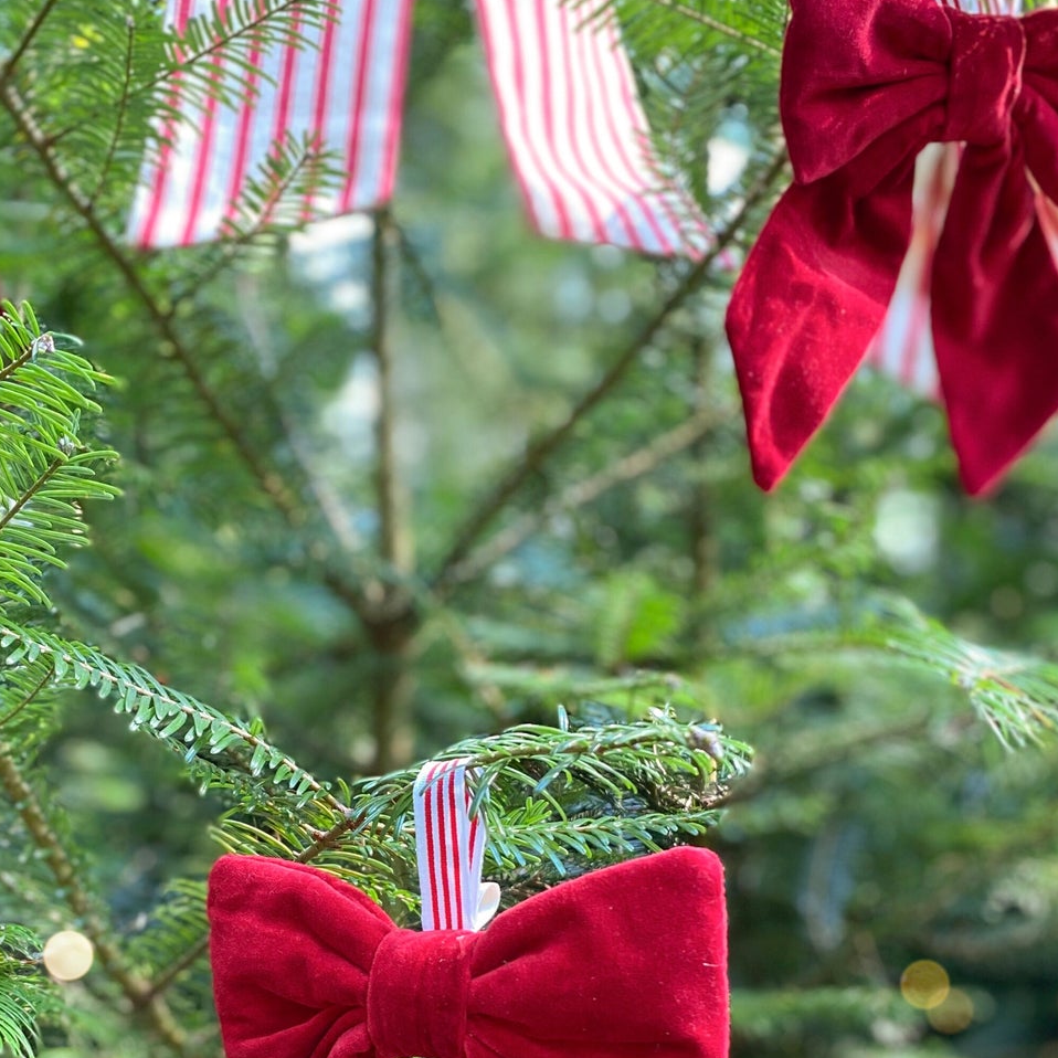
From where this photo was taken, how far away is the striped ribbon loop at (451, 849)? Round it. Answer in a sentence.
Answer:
In camera coordinates, the striped ribbon loop at (451, 849) has a depth of 53 cm.
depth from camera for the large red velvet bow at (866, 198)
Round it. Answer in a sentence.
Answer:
The estimated depth of the large red velvet bow at (866, 198) from the camera is 58 cm.
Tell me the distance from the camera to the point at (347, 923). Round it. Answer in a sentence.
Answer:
In camera coordinates, the point at (347, 923) has a depth of 53 cm.
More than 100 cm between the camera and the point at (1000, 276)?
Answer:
nope
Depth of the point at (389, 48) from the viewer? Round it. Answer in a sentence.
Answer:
Looking through the camera, the point at (389, 48) is about 69 cm away.
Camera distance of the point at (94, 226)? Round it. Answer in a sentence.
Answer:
The scene depth at the point at (94, 226) is 66 cm.
